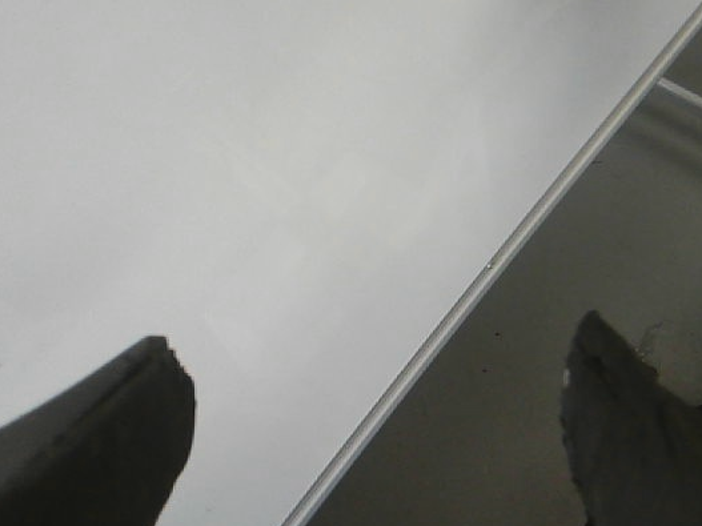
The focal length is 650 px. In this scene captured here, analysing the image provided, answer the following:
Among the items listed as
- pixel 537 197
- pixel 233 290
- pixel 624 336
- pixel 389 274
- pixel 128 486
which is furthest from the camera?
pixel 624 336

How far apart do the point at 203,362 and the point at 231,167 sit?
0.11m

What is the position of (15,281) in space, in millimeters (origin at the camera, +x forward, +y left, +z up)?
(312, 155, -8)

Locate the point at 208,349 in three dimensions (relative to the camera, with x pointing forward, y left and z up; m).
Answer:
(0.379, 0.081, -0.049)

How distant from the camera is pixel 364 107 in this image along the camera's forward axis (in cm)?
38.3

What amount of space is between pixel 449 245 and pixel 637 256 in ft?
2.71

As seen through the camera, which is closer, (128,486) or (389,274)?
(128,486)

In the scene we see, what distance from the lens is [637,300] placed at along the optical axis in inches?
44.40

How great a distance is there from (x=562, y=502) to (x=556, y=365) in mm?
217

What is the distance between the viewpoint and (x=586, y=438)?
0.334 feet

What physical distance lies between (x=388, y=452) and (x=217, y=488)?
0.74 m

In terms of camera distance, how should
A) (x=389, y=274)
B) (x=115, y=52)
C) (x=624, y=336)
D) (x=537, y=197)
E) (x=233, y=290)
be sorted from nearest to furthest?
(x=115, y=52) < (x=233, y=290) < (x=389, y=274) < (x=537, y=197) < (x=624, y=336)

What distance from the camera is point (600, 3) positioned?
1.512 feet

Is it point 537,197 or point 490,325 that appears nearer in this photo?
point 537,197

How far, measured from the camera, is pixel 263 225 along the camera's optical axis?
37.3 centimetres

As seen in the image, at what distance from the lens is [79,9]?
290mm

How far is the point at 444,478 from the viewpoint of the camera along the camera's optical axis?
1091mm

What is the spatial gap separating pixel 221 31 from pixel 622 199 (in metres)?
1.03

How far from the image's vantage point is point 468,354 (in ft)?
3.78

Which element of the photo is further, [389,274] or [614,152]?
[614,152]

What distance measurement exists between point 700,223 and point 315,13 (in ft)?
3.38

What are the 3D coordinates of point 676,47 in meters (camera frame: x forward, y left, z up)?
(0.518, -0.264, 0.175)

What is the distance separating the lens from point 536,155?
0.48 meters
